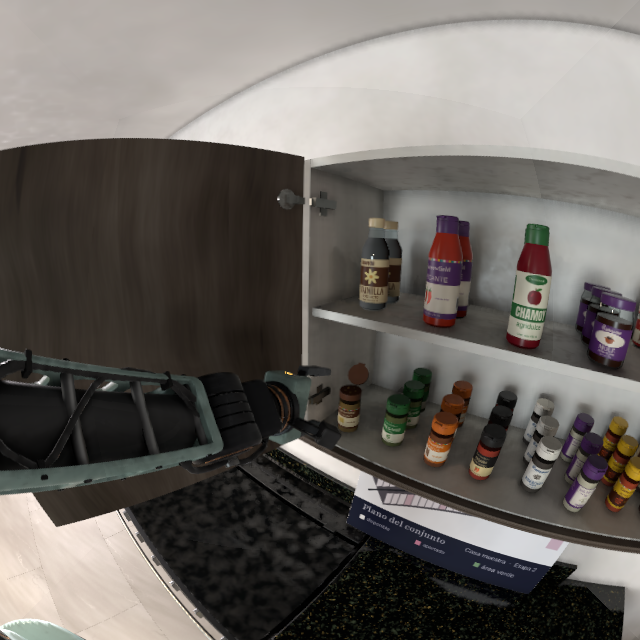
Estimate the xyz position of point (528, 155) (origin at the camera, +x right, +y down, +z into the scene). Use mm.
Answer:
(262, -206, 267)

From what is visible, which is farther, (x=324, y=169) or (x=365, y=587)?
(x=365, y=587)

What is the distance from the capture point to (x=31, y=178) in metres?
0.199

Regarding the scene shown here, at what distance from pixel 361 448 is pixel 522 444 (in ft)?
1.252

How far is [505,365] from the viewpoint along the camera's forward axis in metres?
0.596

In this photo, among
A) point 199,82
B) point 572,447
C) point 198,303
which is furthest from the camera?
point 199,82

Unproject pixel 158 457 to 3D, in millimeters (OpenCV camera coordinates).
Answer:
(-97, 82, 147)

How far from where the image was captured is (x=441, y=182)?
0.517 meters

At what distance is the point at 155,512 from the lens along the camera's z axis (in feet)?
2.861

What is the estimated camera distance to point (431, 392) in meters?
0.733

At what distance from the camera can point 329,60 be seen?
2.244 feet

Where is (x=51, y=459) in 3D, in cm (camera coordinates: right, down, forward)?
(-12.1, 6.3, 8.4)

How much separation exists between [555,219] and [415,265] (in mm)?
357

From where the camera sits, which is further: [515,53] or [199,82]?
[199,82]

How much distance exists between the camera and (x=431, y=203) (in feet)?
2.066

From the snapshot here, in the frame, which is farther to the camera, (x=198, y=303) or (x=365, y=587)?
(x=365, y=587)

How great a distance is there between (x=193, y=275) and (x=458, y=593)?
1128 millimetres

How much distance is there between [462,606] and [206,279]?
1120mm

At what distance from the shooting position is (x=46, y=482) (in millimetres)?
77

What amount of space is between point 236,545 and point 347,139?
135.1cm

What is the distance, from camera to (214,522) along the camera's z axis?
88.6cm

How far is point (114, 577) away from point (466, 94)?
2789mm

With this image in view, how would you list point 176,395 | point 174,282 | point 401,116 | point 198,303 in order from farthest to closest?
point 401,116 > point 198,303 > point 174,282 > point 176,395
